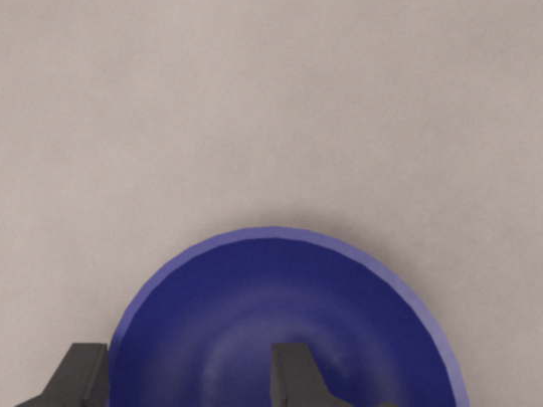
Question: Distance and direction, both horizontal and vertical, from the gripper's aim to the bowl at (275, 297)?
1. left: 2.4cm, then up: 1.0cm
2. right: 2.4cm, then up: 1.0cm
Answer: 2.

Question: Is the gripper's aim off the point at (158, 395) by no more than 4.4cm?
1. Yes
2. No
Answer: 1.

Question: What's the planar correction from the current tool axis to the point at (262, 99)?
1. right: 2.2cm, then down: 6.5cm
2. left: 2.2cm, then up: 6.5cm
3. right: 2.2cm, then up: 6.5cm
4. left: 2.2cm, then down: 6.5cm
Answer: 3.

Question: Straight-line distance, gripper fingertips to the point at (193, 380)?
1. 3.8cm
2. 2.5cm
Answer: 2.

